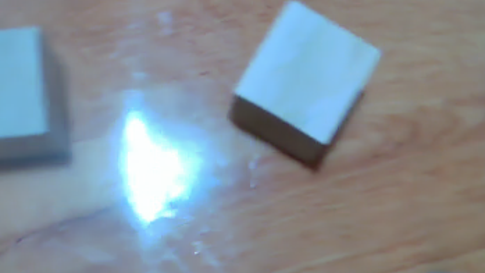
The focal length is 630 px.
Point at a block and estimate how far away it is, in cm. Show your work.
Position in the image: (311, 66)
Edge pixels: (268, 141), (336, 24)
Span in pixels = √((336 − 268)² + (141 − 24)²) = 135 px
Physical span ≈ 6.4 cm
Distance from the camera = focal length × physical span / span in pixels = 630 × 6.4 / 135 = 29.9 cm
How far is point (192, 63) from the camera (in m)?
0.335
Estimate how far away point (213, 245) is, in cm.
32.9
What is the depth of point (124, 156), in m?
0.331
